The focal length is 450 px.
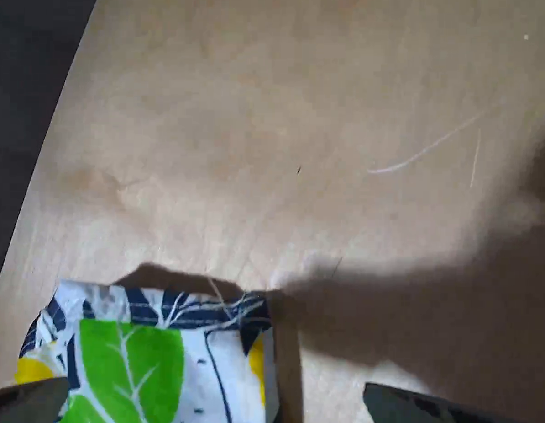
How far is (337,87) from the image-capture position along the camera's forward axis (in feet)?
0.700

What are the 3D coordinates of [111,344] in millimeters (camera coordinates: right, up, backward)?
(-68, -56, -178)

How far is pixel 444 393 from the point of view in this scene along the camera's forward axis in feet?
0.538

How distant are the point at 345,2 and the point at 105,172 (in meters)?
0.178

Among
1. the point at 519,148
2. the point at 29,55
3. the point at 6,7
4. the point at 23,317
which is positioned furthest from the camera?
the point at 29,55

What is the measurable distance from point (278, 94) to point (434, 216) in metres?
0.099

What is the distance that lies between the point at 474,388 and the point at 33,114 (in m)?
0.875

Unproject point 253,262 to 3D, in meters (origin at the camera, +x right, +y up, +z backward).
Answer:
(-0.009, -0.024, -0.217)

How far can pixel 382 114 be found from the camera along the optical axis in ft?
0.655

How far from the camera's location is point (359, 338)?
0.184 metres

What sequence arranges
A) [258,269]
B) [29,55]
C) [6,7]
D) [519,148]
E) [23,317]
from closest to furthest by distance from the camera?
[519,148] → [258,269] → [23,317] → [6,7] → [29,55]

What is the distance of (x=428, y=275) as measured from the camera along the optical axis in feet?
0.578

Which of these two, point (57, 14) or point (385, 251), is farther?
point (57, 14)

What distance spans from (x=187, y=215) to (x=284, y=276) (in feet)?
0.231

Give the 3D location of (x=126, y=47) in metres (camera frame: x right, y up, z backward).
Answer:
(-0.099, 0.115, -0.302)

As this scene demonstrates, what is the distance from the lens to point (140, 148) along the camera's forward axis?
275 millimetres

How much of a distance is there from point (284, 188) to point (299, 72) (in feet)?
0.193

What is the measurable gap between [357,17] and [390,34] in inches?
0.78

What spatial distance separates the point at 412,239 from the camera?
7.19 inches

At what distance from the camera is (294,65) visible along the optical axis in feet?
0.749

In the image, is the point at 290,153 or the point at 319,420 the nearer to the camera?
the point at 319,420

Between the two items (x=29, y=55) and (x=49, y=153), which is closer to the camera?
(x=49, y=153)

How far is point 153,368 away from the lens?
0.174 m
